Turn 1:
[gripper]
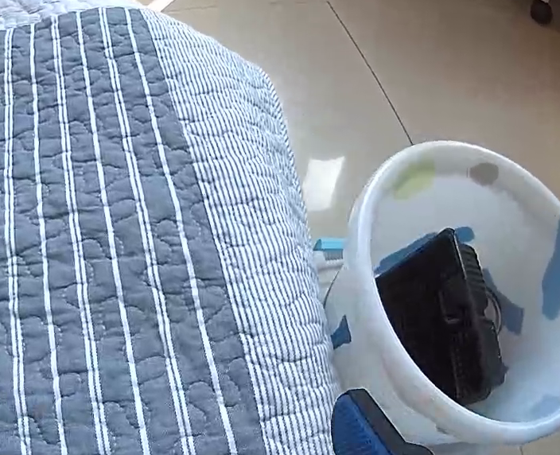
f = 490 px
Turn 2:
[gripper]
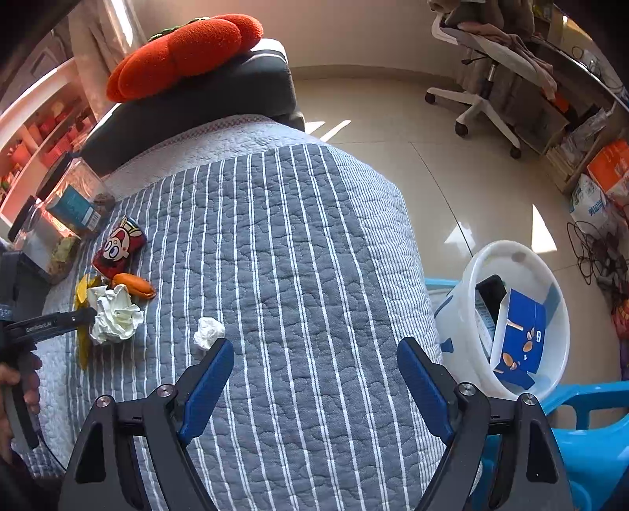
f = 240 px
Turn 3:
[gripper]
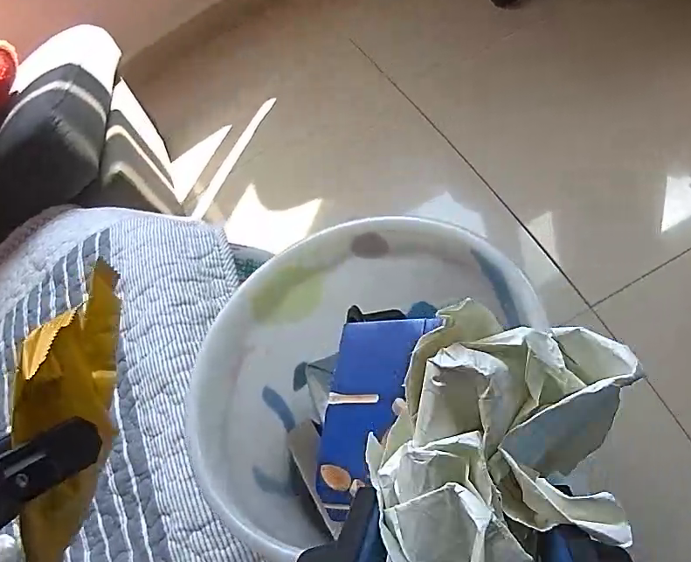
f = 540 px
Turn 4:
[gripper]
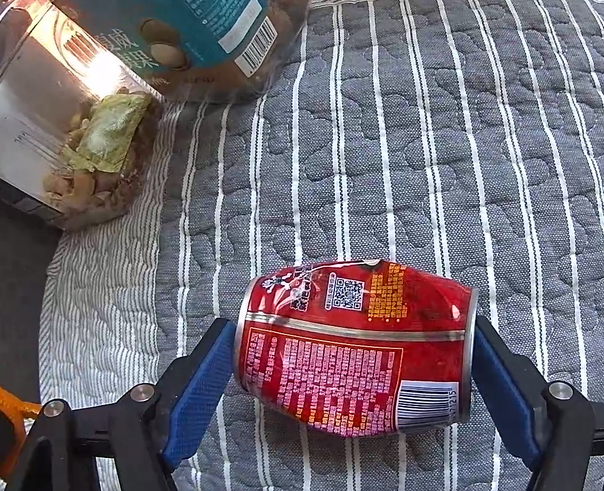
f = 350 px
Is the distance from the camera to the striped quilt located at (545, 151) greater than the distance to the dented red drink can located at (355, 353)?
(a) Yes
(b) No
a

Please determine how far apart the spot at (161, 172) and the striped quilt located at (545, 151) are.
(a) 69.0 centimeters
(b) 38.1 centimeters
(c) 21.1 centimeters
c

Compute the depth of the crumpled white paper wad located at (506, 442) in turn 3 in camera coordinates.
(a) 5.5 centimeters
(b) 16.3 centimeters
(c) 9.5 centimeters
c

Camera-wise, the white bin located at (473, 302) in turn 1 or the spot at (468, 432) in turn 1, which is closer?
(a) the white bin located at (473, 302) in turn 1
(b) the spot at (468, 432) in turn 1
b

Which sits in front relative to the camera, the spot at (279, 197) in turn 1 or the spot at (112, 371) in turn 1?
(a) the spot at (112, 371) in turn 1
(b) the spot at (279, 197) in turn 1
a

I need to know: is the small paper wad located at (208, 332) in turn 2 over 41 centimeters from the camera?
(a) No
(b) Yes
a

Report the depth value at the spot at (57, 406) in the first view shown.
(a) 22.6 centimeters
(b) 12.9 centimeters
a

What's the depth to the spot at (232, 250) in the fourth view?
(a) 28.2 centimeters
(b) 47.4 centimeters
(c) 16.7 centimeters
c

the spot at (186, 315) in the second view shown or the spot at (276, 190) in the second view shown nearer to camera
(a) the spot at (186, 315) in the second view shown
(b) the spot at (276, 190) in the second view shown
a

